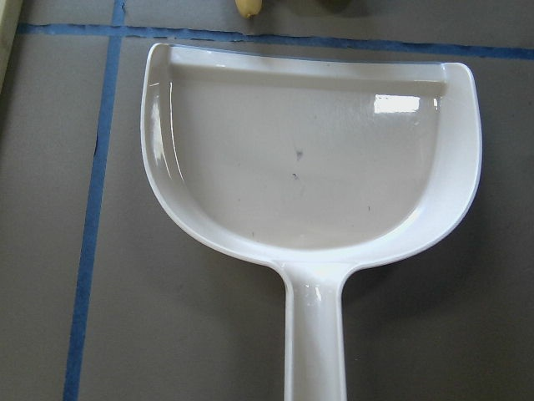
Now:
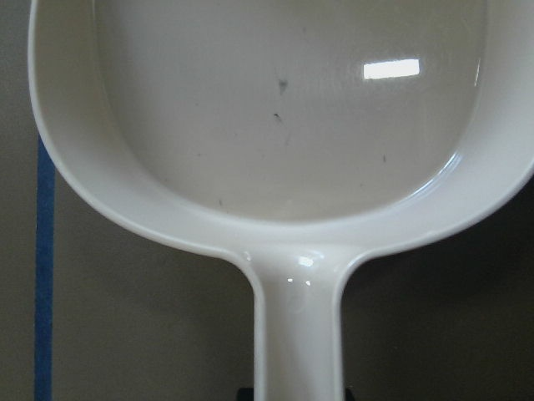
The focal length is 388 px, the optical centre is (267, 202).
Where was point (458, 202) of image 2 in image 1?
[397, 247]
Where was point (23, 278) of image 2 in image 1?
[67, 297]
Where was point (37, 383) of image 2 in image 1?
[69, 384]
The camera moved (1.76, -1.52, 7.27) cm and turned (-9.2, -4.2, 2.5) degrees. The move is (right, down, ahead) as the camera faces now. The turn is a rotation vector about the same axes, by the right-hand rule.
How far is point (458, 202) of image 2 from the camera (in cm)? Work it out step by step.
In image 1: (397, 247)
Lens distortion: small
Without the rotation = (397, 247) rotated by (9.2, 4.2, -2.5) degrees = (429, 178)
Parallax in x = 429 - 458 = -29 px
Pixels from centre = 429 - 267 = 162 px
Depth = (focal length * move right - pixels from centre * move ahead) / parallax = (388 * 1.76 - 162 * 7.27) / (-29) = (682.88 - 1177.74) / (-29) = -494.86 / (-29) = 17.1 cm
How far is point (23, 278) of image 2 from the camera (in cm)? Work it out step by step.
In image 1: (67, 297)
Lens distortion: small
Without the rotation = (67, 297) rotated by (9.2, 4.2, -2.5) degrees = (109, 238)
Parallax in x = 109 - 23 = 86 px
Pixels from centre = 109 - 267 = -158 px
Depth = (focal length * move right - pixels from centre * move ahead) / parallax = (388 * 1.76 - (-158) * 7.27) / 86 = (682.88 - (-1148.66)) / 86 = 1831.54 / 86 = 21.3 cm
